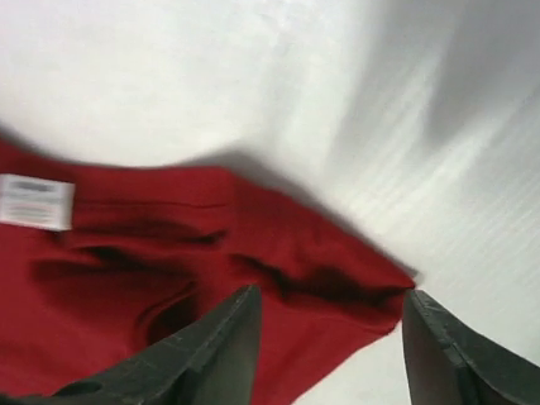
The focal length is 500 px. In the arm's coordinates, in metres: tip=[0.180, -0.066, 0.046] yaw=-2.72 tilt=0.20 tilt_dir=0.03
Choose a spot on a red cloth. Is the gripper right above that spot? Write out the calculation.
Red cloth: pixel (234, 237)
Spot straight below the gripper: (356, 192)
Error right in the image ~ -0.043 m
Error up in the image ~ -0.016 m
Image right, in the arm's axes = (cos(yaw), sin(yaw)) = (cos(-2.72), sin(-2.72)) = (-0.912, -0.409)
Image up, in the arm's axes = (-sin(yaw), cos(yaw)) = (0.409, -0.912)
Move = error right * image right + error up * image up = -0.043 * (-0.912, -0.409) + (-0.016) * (0.409, -0.912) = (0.033, 0.032) m
Goal = tip + move = (0.180, -0.066) + (0.033, 0.032) = (0.213, -0.034) m
Distance to move = sqrt(0.033**2 + 0.032**2) = 0.046 m
Lined up (within 0.02 m)? 0.046 >= 0.02, so no
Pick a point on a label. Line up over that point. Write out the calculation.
Label: pixel (20, 201)
Spot straight below the gripper: (356, 192)
Error right in the image ~ -0.129 m
Error up in the image ~ -0.010 m
Image right, in the arm's axes = (cos(yaw), sin(yaw)) = (cos(-2.72), sin(-2.72)) = (-0.912, -0.409)
Image up, in the arm's axes = (-sin(yaw), cos(yaw)) = (0.409, -0.912)
Move = error right * image right + error up * image up = -0.129 * (-0.912, -0.409) + (-0.010) * (0.409, -0.912) = (0.114, 0.062) m
Goal = tip + move = (0.180, -0.066) + (0.114, 0.062) = (0.294, -0.004) m
Distance to move = sqrt(0.114**2 + 0.062**2) = 0.130 m
Already lined up (within 0.02 m)? 0.130 >= 0.02, so no
